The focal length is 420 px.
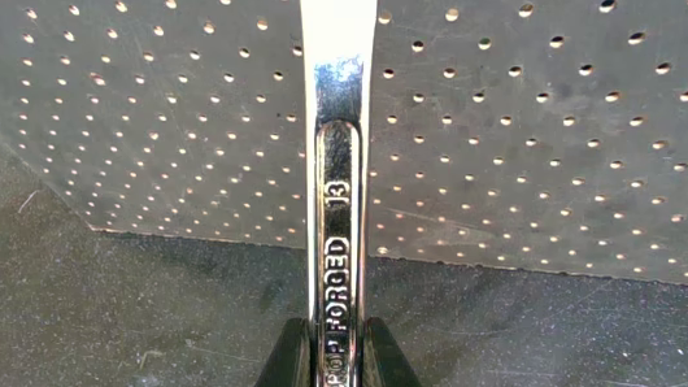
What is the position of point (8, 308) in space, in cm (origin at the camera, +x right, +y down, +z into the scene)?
(-28.4, 9.7, 34.0)

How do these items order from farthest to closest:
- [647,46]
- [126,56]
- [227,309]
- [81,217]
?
[81,217] → [227,309] → [126,56] → [647,46]

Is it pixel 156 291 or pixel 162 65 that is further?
pixel 156 291

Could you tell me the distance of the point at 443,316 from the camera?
28.5cm

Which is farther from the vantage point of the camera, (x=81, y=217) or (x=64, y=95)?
(x=81, y=217)

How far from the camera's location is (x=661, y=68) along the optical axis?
0.541ft

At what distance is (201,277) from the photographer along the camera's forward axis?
32.9 cm

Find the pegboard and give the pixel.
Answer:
[567,112]

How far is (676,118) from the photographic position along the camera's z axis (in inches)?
7.02

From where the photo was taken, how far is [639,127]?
18.5 cm

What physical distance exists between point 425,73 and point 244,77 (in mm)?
86

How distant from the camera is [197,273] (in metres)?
0.331

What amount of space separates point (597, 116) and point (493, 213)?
83 mm

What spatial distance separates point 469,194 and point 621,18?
0.112m

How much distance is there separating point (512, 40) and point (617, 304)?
0.200 m

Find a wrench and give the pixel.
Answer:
[336, 151]

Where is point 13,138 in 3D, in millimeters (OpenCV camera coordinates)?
(-228, -38, 278)

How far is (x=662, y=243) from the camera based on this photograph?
244 mm

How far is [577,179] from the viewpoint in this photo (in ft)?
0.718
